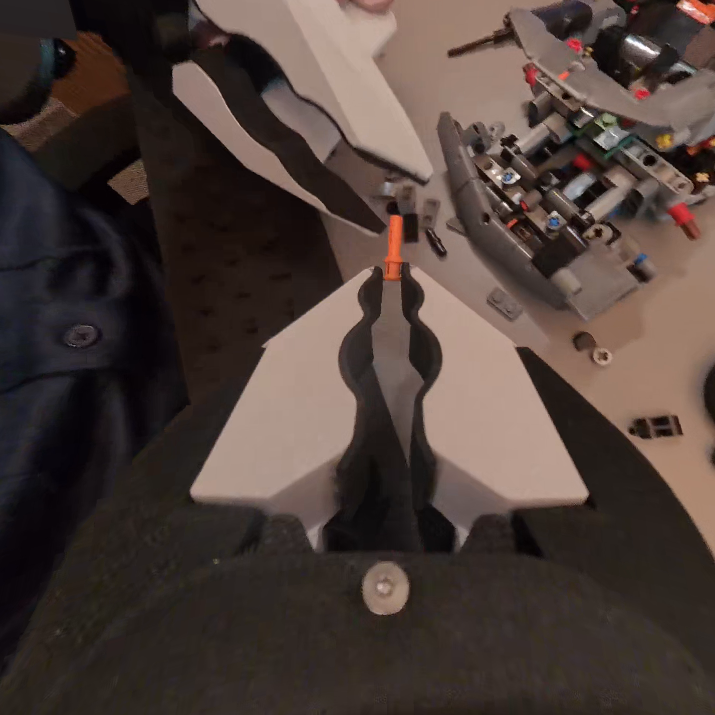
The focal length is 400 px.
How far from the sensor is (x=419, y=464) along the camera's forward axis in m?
0.082

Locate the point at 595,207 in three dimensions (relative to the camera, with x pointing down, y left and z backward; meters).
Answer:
(-0.066, -0.105, -0.162)

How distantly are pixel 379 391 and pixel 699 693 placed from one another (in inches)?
6.35

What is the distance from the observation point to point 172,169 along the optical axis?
251mm

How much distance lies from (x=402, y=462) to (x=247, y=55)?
18.6cm

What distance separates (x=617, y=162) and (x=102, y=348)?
0.274m

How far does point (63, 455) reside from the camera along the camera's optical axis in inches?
8.50

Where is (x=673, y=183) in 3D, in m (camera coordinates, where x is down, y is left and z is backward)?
(-0.070, -0.127, -0.143)

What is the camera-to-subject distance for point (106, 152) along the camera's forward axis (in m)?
0.439

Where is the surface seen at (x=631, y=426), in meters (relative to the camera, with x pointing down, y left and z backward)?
(0.028, -0.117, -0.166)

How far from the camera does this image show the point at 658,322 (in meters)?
0.166

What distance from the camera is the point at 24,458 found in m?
0.203

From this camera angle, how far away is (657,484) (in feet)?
0.212

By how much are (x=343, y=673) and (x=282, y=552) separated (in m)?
0.017

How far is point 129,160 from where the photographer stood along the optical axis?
17.65 inches

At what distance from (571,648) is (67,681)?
5.3 centimetres

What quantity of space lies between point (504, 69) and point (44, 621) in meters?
0.271

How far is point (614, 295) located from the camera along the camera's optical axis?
5.68 inches
